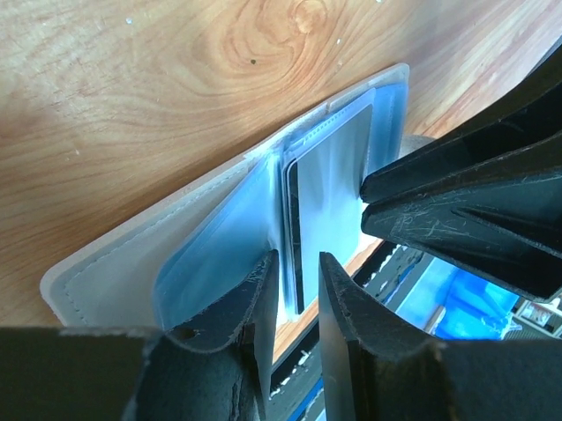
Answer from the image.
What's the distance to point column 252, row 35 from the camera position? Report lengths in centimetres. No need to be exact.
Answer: 10 centimetres
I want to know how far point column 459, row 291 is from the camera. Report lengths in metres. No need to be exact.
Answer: 0.69 metres
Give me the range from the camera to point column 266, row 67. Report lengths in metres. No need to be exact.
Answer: 0.11 metres
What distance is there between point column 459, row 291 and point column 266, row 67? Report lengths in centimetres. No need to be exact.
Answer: 70 centimetres
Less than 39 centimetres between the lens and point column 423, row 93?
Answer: Yes
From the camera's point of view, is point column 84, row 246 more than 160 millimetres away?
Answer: No
